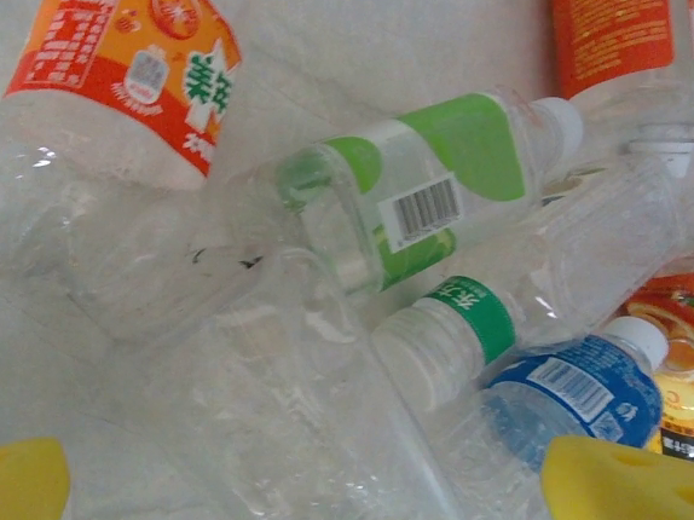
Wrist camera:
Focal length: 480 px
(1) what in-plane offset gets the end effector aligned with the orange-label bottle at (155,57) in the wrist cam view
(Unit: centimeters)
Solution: Left: 3.7 cm / up: 7.1 cm
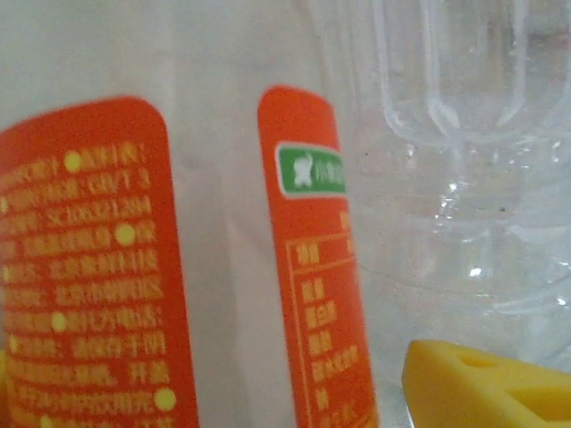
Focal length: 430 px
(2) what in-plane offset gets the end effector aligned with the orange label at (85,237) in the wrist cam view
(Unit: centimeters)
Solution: Left: 1.8 cm / up: 4.5 cm
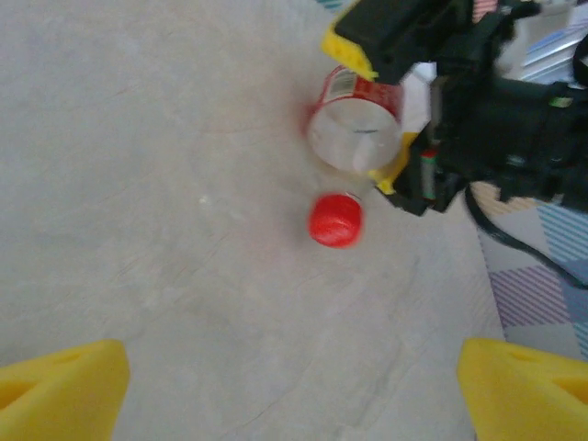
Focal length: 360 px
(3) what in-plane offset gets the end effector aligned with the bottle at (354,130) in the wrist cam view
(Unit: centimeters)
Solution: Right: 4.3 cm / up: 2.1 cm
